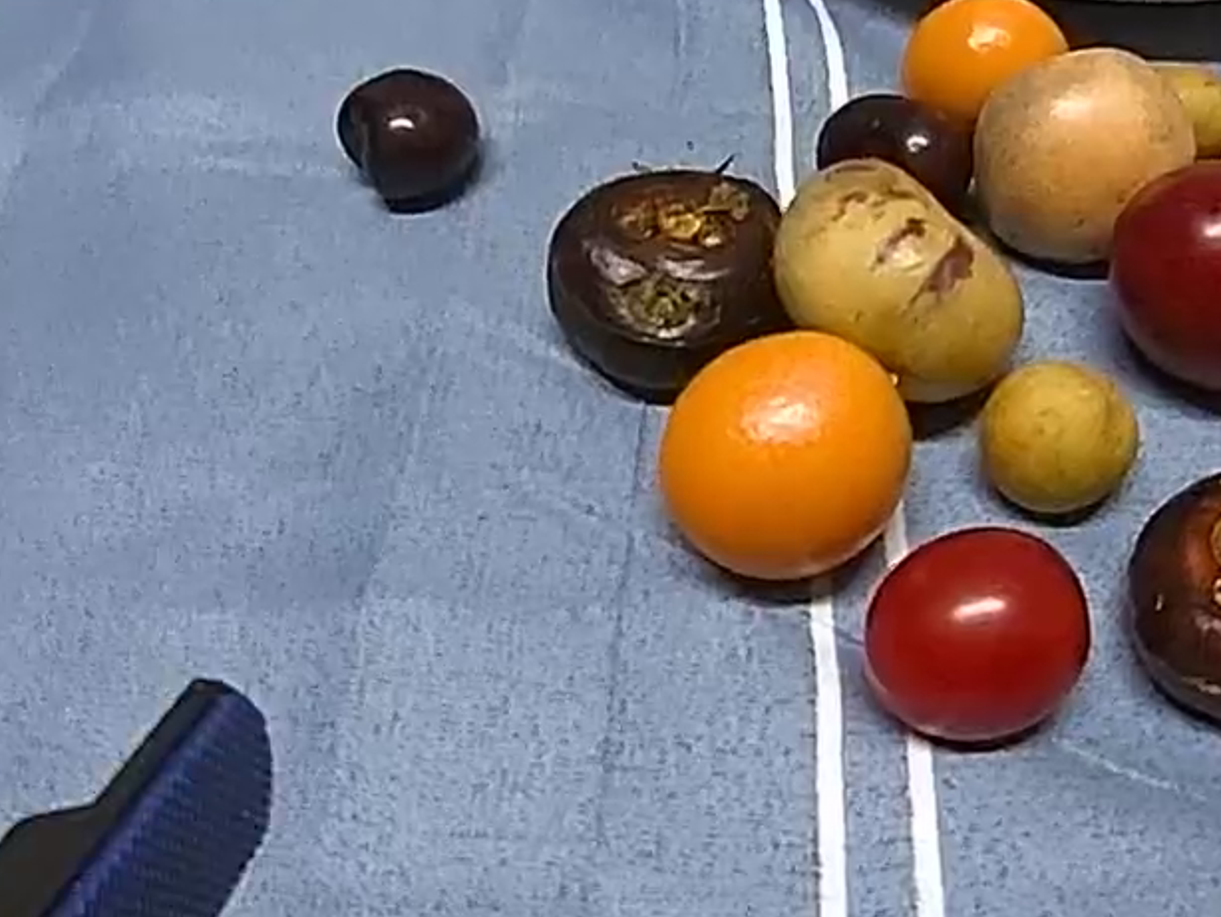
### If this photo were placed immediately to the left of another photo, would the red tomato @ (979, 633) be closer to the join than to this photo's outer edge?
Yes.

### If the photo were cut along a vertical line running between the red tomato @ (979, 633) and the tangerine @ (780, 462), which piece would hold the red tomato @ (979, 633), the right or left one?
Right.

